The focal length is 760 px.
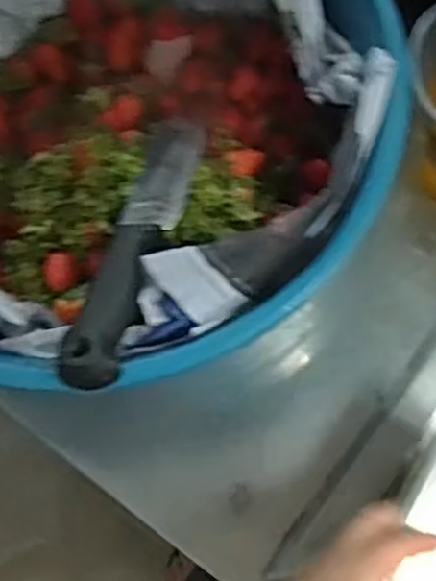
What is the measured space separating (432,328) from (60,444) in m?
0.276

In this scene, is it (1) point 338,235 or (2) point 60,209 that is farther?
(2) point 60,209

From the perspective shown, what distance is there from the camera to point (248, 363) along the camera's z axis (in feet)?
1.824

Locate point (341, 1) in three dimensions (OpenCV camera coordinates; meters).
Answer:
(0.082, -0.191, 0.502)

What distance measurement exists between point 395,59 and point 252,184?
12.4 cm

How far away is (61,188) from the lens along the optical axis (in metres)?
0.523

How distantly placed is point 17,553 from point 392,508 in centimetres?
109.6

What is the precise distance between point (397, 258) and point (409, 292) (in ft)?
0.092

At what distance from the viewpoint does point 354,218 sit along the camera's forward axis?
431 millimetres

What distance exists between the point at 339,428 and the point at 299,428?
0.029 m

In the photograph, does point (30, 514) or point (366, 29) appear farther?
point (30, 514)

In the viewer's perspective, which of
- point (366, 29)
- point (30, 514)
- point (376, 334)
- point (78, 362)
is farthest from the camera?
point (30, 514)

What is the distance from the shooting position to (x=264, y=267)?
41.9 cm

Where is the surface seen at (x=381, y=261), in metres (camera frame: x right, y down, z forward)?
(0.123, -0.022, 0.558)

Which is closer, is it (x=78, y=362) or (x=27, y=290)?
(x=78, y=362)

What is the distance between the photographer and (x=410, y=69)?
45.4 centimetres

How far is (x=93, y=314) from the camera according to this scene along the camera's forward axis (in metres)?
0.419

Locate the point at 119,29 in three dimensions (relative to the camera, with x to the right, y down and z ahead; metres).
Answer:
(-0.074, -0.200, 0.602)

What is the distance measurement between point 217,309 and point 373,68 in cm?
17.3

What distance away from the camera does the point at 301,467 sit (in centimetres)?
52.0

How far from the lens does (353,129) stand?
0.442 m

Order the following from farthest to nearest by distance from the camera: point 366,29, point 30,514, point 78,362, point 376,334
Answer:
1. point 30,514
2. point 376,334
3. point 366,29
4. point 78,362

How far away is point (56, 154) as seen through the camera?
21.18 inches
